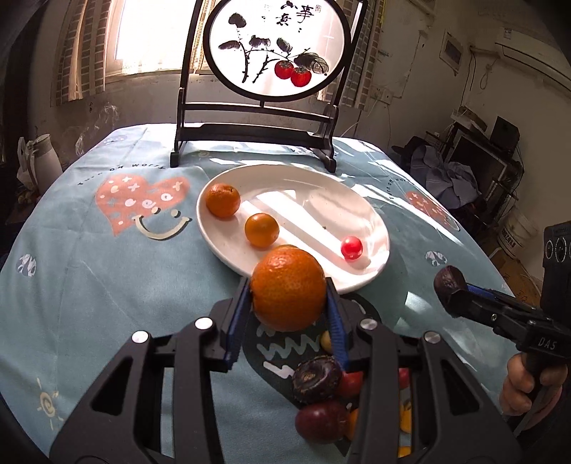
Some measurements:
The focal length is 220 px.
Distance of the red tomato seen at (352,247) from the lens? 25.7 centimeters
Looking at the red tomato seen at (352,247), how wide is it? 2.8 centimeters
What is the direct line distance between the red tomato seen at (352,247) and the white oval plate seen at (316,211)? 9.7 centimeters
